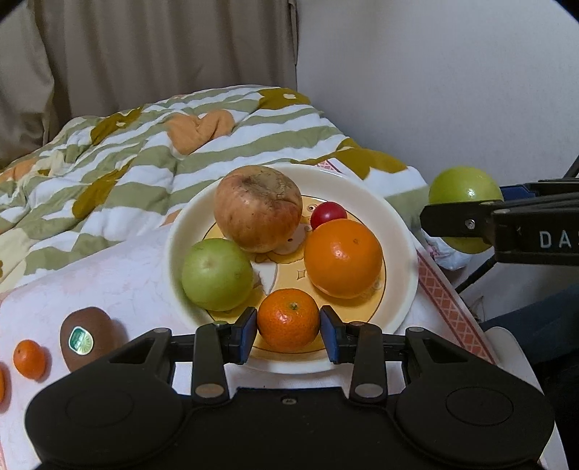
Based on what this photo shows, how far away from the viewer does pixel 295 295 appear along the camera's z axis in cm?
14.6

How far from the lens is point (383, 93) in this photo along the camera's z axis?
27.28 inches

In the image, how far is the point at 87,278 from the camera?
211mm

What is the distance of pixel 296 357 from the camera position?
15.8 cm

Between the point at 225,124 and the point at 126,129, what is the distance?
0.405 m

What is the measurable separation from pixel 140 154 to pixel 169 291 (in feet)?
1.903

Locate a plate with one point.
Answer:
(401,260)

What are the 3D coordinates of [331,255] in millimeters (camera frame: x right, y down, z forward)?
(28, 2, 180)

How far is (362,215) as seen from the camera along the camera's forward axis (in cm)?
25.3

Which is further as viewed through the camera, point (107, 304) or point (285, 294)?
point (107, 304)

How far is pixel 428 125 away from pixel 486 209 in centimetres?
66.7

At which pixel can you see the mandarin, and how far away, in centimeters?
(288, 320), 13.6 centimeters

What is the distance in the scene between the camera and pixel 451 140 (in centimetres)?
55.5

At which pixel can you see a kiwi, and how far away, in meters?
(86, 338), 0.140 meters

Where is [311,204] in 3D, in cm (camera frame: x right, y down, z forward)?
(2.2, -4.8, 26.7)

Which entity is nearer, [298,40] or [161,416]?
[161,416]

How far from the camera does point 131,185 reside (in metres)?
0.503

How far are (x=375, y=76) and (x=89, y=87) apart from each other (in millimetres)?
1185

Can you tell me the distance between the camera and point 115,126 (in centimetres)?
79.1

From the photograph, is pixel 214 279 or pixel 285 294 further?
pixel 214 279
